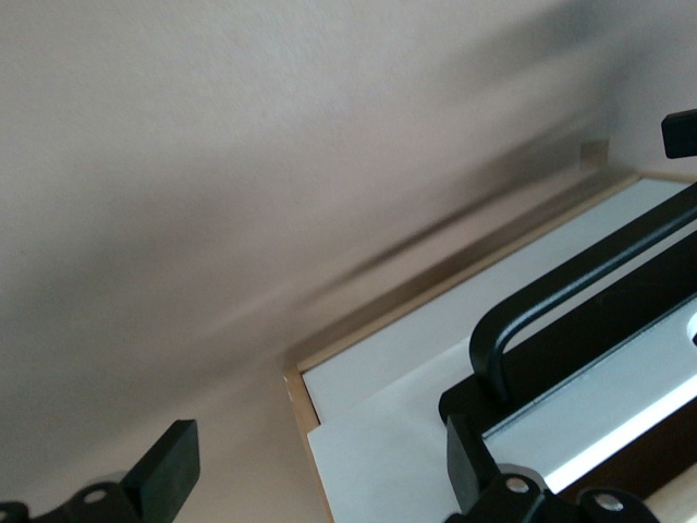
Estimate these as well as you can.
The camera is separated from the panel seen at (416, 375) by 24.1 cm.
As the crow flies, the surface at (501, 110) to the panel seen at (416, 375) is 20.2 cm.
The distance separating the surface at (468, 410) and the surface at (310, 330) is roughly 14.9 cm.
